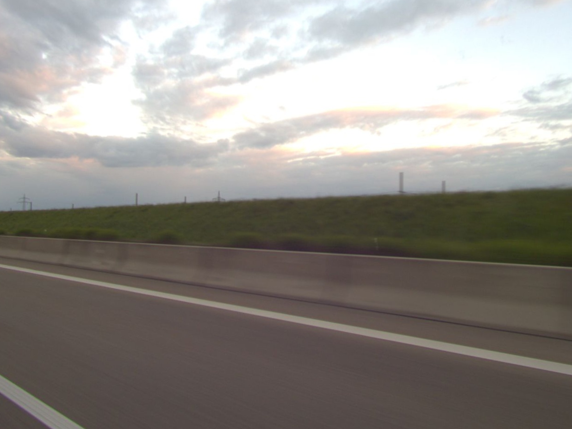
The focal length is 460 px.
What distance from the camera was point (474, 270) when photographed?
6291mm

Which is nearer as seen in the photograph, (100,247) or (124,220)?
(100,247)

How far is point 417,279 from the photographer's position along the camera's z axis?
6.77m

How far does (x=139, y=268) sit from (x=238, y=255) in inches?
141

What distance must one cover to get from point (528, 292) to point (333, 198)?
35.1 meters

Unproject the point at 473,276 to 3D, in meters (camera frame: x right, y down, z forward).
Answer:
(2.54, 0.81, 6.27)

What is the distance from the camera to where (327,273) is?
7.87 meters

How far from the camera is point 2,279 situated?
12.0m

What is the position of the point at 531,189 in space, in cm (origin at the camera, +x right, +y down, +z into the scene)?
(1609, -160, 3038)

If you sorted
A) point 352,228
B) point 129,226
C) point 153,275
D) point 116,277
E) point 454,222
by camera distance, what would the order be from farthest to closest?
point 129,226 → point 352,228 → point 454,222 → point 116,277 → point 153,275

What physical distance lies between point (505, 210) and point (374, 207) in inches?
389

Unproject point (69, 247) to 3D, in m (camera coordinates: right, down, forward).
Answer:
(-6.78, 1.01, 14.45)

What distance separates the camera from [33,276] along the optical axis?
1273 cm

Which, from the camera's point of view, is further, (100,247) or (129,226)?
(129,226)

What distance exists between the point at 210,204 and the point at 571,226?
119 feet

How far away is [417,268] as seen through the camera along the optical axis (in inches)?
267

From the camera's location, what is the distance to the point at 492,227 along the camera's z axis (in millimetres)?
28274

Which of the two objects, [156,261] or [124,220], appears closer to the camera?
[156,261]

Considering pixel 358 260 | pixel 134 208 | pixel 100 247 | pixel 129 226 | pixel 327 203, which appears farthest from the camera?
pixel 134 208

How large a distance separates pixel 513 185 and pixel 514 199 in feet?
5.59

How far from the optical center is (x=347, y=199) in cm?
4032

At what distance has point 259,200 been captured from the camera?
4769cm

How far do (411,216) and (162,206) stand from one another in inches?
1408
